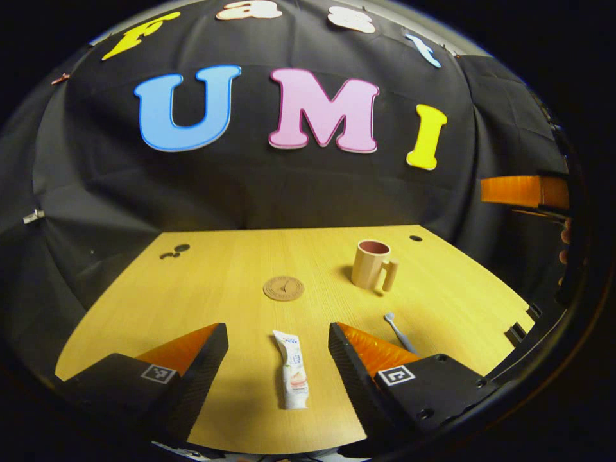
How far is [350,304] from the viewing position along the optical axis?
0.408m

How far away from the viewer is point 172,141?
0.455m

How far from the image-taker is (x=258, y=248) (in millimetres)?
608

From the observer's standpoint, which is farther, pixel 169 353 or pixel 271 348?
pixel 271 348

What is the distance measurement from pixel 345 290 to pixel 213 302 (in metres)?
0.295

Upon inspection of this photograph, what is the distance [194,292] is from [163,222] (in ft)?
1.316

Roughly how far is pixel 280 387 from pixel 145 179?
730 mm

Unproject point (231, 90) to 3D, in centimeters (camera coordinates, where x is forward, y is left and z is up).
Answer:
(43.4, 20.0, 47.1)

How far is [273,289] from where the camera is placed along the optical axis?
1.433 ft

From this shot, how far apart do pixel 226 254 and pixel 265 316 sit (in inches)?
10.93

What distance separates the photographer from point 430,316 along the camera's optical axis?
351 mm

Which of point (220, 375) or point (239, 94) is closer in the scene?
point (220, 375)

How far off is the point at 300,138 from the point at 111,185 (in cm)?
66.9

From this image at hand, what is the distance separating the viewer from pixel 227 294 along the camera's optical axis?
15.75 inches

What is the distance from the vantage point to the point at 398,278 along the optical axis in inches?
20.00

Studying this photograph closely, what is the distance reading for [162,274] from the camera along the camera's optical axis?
0.420 meters

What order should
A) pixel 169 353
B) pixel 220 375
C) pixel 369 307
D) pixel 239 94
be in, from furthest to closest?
pixel 239 94, pixel 369 307, pixel 220 375, pixel 169 353

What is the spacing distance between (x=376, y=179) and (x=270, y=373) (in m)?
0.709

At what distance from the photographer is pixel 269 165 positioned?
0.596 m

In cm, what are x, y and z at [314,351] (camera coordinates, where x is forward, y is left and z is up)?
(28.5, -1.8, -22.3)

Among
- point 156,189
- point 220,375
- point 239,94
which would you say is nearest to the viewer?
point 220,375

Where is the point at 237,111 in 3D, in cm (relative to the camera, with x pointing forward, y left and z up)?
(47.6, 18.8, 39.5)

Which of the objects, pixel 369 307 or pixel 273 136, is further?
pixel 273 136
